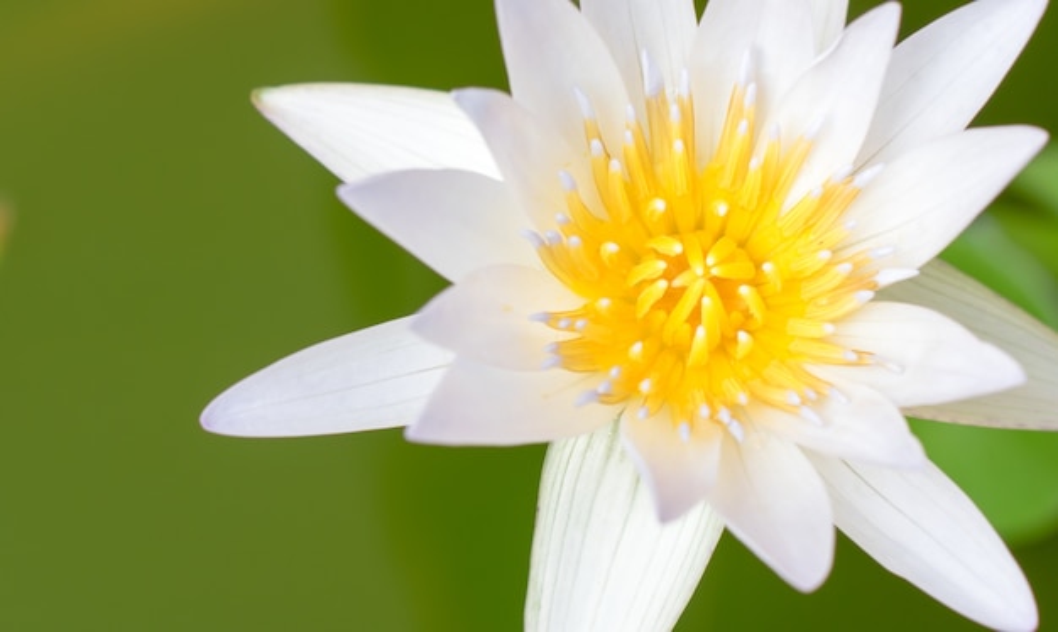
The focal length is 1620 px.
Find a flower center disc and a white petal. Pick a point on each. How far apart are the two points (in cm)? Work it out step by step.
Flower center disc: at (703, 271), depth: about 17.8 cm
White petal: at (335, 387), depth: about 17.4 cm
Offset across the image: about 4.2 cm
Depth offset = 17.8 - 17.4 = 0.4 cm
Distance = sqrt(offset across the image^2 + depth offset^2) = sqrt(4.2^2 + 0.4^2) = 4.2 cm
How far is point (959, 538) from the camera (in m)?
0.170
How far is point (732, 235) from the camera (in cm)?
18.2
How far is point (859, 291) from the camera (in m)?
0.170
